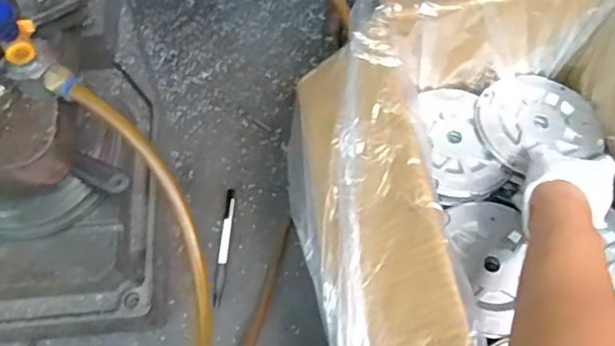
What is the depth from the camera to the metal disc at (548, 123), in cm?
64.7
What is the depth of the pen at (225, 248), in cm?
68.9
